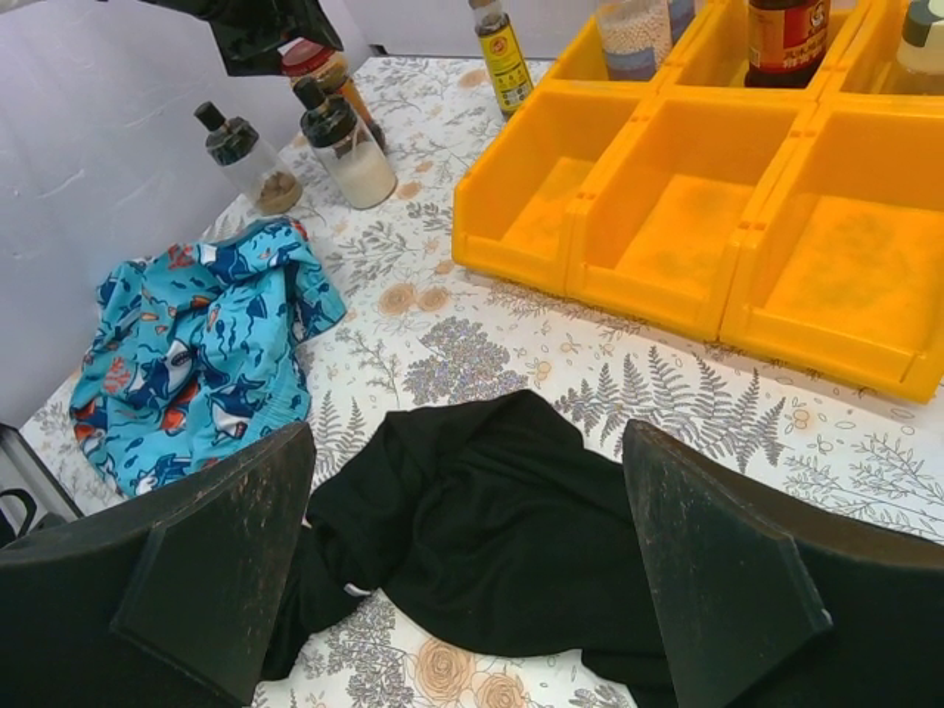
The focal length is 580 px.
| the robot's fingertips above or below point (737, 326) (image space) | below |
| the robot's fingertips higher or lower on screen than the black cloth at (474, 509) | higher |
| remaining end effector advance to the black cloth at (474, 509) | 0.090 metres |
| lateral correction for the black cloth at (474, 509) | 0.002 metres right |
